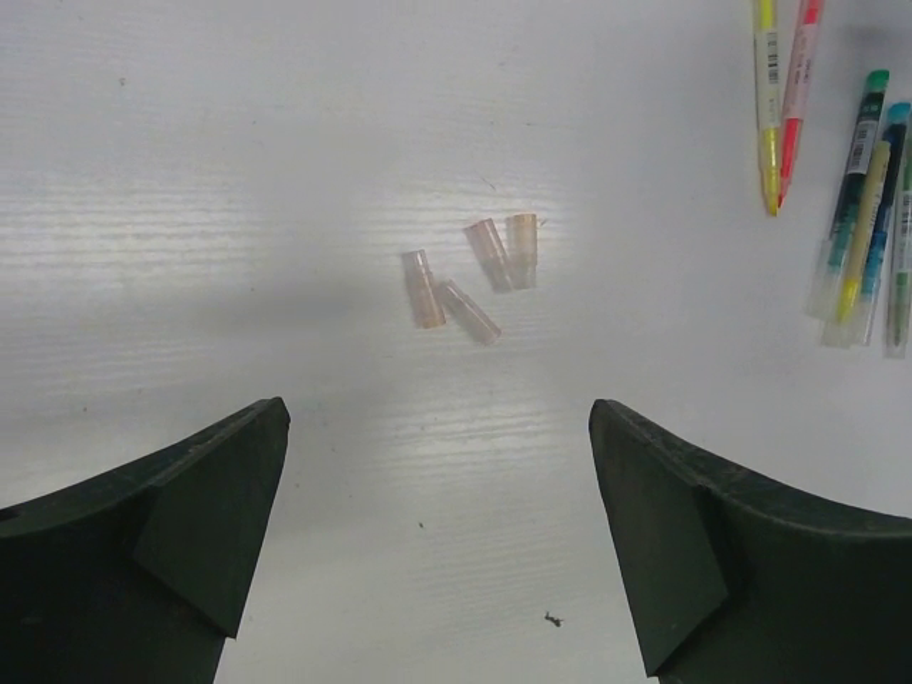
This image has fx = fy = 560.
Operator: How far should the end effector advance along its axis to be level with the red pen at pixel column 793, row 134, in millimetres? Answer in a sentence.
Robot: Only counting the approach direction, the red pen at pixel column 793, row 134 is forward of the fingertip plane by 188 mm.
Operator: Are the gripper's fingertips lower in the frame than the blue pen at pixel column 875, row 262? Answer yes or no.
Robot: Yes.
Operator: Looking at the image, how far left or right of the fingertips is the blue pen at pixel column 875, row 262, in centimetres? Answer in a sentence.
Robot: The arm's lateral step to align the jaws with the blue pen at pixel column 875, row 262 is 24.4 cm right.
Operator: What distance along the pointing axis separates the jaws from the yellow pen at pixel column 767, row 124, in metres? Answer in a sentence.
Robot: Only counting the approach direction, the yellow pen at pixel column 767, row 124 is forward of the fingertip plane by 0.188 m.
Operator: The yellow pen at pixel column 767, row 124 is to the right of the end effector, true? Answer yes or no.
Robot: Yes.
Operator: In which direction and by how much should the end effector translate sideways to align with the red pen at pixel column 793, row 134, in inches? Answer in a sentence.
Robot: The arm's lateral step to align the jaws with the red pen at pixel column 793, row 134 is 7.1 in right.
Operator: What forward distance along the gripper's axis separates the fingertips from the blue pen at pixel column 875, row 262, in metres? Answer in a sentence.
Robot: Along where the gripper points, the separation between its tips and the blue pen at pixel column 875, row 262 is 0.155 m.
